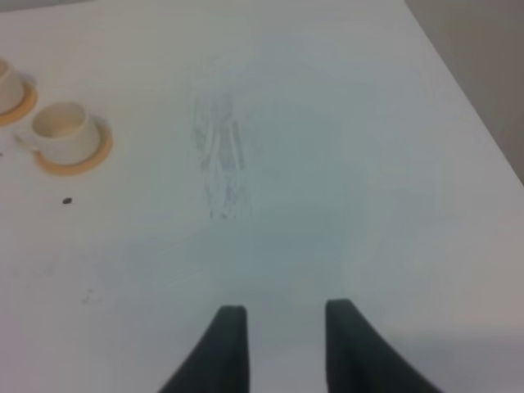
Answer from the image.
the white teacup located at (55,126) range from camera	19 inches.
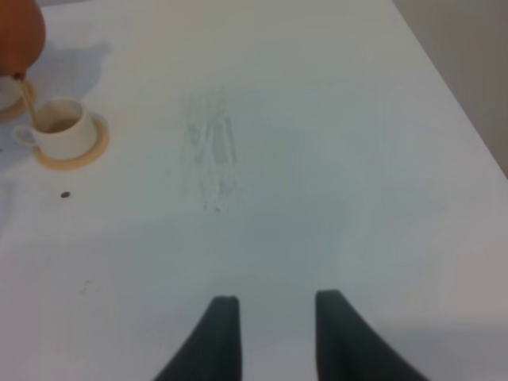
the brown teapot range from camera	16 inches.
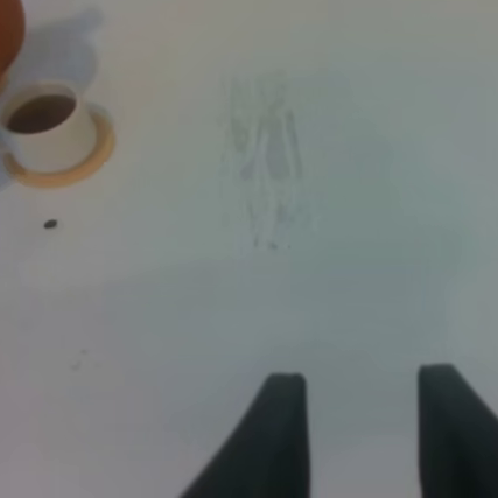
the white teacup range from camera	19 inches.
